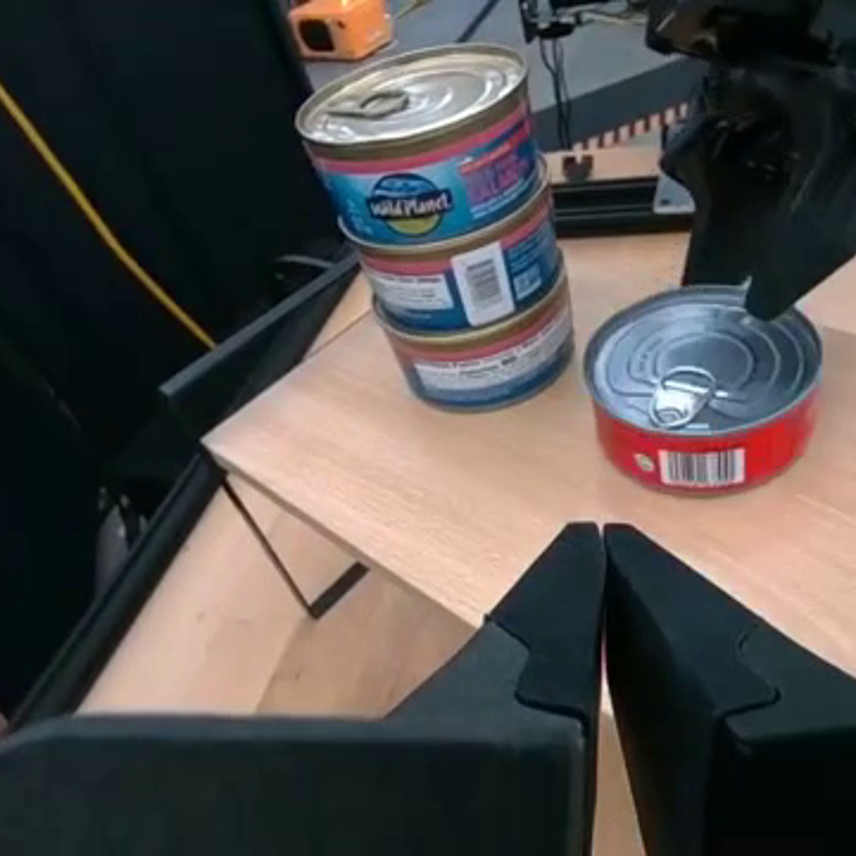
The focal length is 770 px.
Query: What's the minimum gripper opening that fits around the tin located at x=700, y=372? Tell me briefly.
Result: Approximately 7.7 cm.
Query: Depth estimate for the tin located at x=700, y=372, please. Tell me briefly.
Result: 27.5 cm from the camera.
